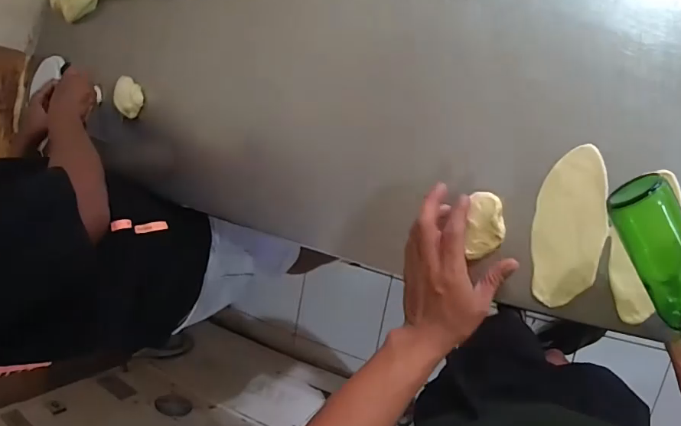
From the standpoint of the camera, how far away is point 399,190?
1.895 feet

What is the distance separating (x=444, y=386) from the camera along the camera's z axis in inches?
22.68

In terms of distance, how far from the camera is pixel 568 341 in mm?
1125

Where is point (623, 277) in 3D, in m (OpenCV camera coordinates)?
(0.306, 0.073, 0.445)

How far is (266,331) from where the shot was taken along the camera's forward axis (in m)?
1.657

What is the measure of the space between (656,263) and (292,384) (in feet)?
4.191

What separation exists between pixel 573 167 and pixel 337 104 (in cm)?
31.0

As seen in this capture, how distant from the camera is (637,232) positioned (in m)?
0.330

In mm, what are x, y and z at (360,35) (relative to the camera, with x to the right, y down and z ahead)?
(16, -231, 592)

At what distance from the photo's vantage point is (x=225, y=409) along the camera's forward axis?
1241mm

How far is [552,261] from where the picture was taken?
0.479 metres

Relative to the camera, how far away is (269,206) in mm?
666

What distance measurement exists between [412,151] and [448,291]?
0.646ft

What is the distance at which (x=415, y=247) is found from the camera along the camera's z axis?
0.477m

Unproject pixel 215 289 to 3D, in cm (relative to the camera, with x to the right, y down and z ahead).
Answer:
(-24.0, 13.5, 85.0)
